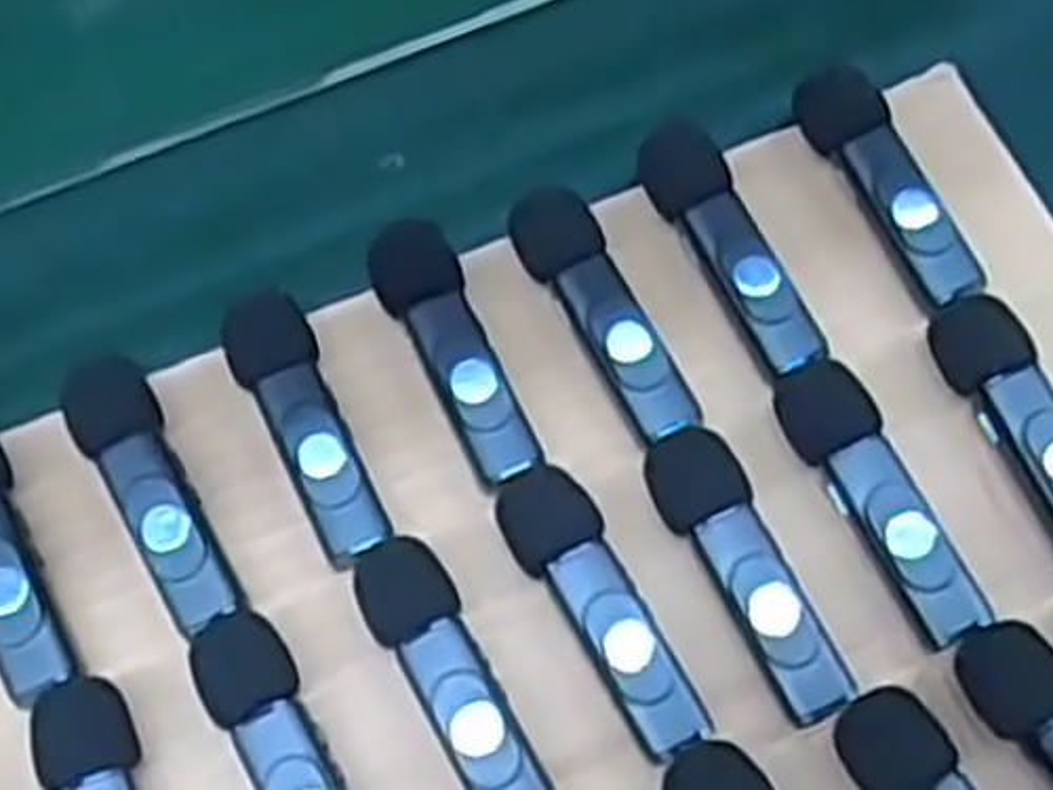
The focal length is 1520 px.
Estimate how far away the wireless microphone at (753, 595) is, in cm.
31.7
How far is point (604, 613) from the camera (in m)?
0.308
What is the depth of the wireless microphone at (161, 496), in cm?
32.7
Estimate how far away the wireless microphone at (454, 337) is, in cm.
34.1
